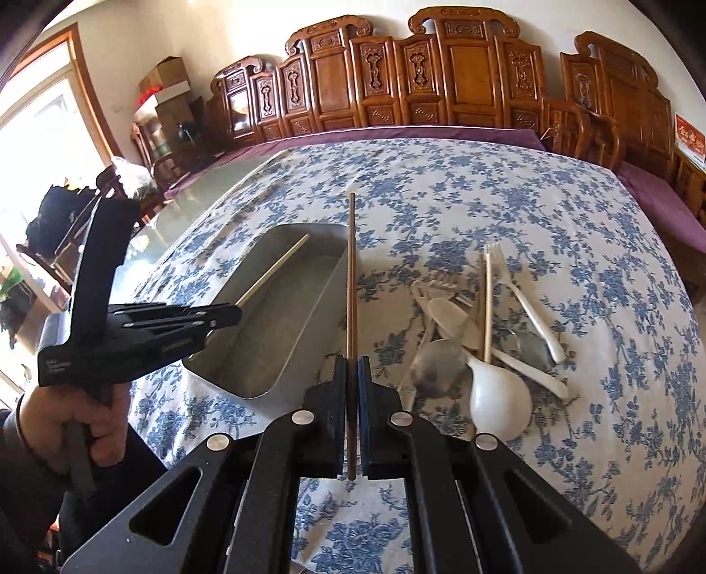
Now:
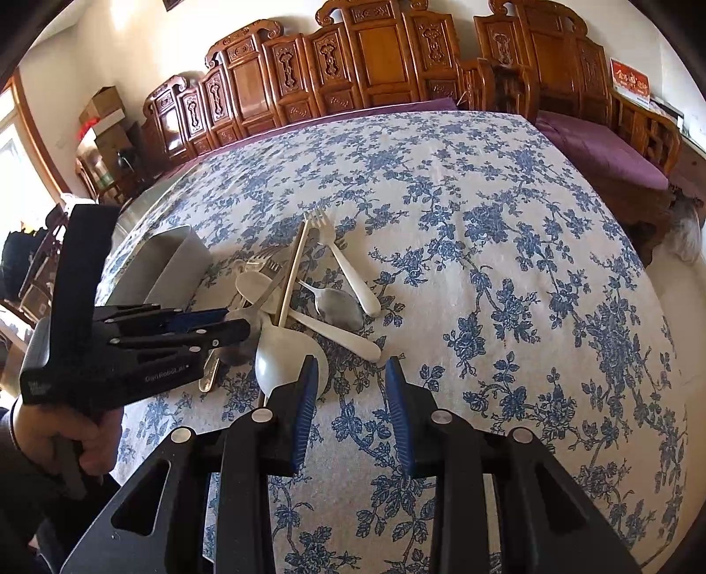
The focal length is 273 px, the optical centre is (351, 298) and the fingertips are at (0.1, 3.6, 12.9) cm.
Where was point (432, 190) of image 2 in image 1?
[571, 245]
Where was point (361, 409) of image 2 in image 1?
[555, 439]
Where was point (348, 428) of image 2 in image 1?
[547, 454]
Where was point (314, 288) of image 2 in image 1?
[505, 326]
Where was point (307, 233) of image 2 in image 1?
[490, 268]
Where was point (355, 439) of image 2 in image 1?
[551, 463]
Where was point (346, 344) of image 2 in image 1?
[546, 384]
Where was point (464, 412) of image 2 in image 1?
[612, 438]
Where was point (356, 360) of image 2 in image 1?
[550, 398]
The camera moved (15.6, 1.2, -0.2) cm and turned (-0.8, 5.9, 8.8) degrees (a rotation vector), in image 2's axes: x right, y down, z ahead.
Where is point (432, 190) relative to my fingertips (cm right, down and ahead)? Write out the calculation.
Match in image 1: (571, 245)
Lens distortion: too large to triangulate
Depth by eye: about 30.2 cm
Right of the camera: about 9.8 cm
Down from the camera: about -13.0 cm
From the fingertips = (right, down, depth) - fingertips = (9.8, -13.0, 30.2) - (0.1, 3.6, 12.9) = (9.7, -16.6, 17.3) cm
Would closing now pinch that exact spot? no
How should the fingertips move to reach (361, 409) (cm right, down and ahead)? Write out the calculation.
Match in image 1: (555, 439)
Lens distortion: too large to triangulate
Depth by eye: about 17.0 cm
Right of the camera: about 0.7 cm
Down from the camera: about 7.4 cm
From the fingertips = (right, down, depth) - fingertips = (0.7, 7.4, 17.0) - (0.1, 3.6, 12.9) = (0.6, 3.8, 4.1) cm
Would closing now pinch that exact spot? no
